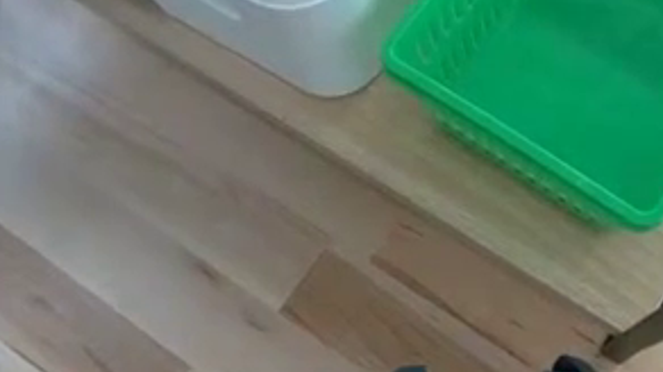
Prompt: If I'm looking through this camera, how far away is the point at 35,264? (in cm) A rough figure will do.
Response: Estimated at 38 cm.

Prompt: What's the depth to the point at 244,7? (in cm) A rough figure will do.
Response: Looks like 28 cm.

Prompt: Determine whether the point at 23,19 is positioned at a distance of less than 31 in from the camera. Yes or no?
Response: yes

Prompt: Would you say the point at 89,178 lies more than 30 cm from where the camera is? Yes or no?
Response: yes

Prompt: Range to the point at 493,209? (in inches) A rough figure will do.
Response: I'd say 12 in.

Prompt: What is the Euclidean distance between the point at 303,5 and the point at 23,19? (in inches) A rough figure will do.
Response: Around 10 in.

